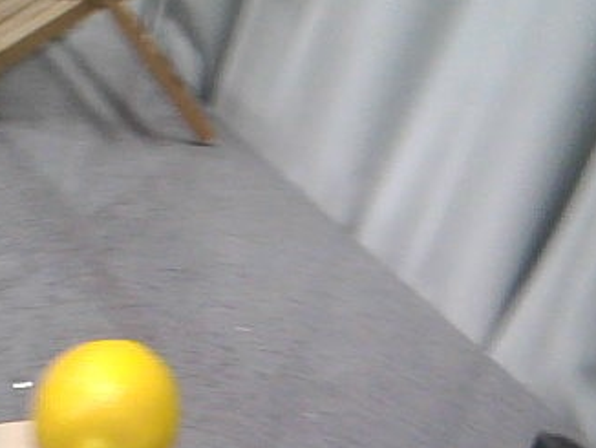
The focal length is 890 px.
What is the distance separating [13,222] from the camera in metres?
0.653

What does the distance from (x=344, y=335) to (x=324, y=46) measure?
32.3 cm

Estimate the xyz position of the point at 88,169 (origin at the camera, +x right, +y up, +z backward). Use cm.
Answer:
(-18.3, 4.8, -77.9)

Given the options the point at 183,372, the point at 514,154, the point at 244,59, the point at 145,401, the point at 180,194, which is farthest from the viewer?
the point at 244,59

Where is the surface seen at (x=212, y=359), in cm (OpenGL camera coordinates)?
(-5.4, -8.6, -56.6)

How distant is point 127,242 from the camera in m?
0.677

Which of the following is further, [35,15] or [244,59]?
[244,59]

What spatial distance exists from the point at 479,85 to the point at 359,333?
0.226 metres

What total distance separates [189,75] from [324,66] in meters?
0.255

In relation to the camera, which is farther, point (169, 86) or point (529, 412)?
point (169, 86)

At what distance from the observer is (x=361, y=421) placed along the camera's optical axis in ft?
1.821

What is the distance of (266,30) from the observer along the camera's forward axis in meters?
0.937

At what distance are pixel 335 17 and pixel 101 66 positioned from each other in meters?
0.345

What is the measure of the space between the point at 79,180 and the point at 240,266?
0.166 m

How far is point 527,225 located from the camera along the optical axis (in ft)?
2.217

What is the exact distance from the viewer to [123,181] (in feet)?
2.549

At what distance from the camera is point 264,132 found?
0.942 m

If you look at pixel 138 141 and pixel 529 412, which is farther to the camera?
pixel 138 141

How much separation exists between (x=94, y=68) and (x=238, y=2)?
194mm

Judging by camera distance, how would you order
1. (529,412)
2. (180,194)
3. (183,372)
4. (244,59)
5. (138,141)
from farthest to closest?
1. (244,59)
2. (138,141)
3. (180,194)
4. (529,412)
5. (183,372)

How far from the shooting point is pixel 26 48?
2.628ft

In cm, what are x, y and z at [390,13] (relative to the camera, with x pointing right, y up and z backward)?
(7.9, 18.1, -78.6)

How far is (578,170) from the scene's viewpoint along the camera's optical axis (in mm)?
663
